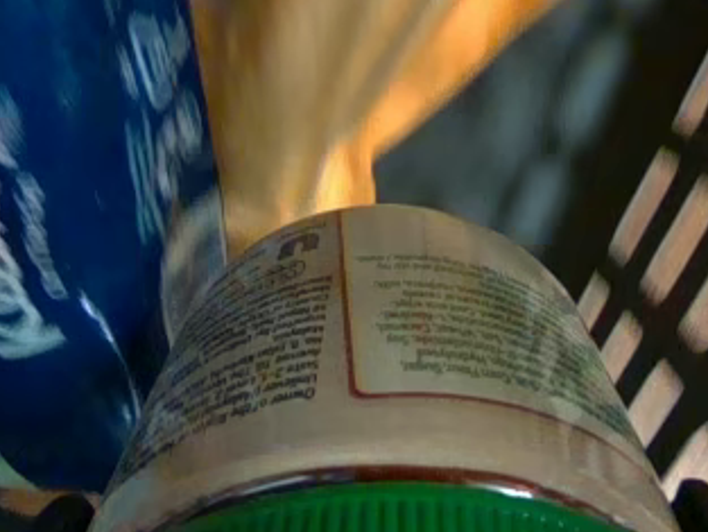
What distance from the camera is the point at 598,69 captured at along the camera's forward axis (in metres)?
0.201

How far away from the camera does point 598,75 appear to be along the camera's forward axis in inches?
7.97

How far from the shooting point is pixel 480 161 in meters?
0.212

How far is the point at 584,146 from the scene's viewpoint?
0.689ft

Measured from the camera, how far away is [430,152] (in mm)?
212
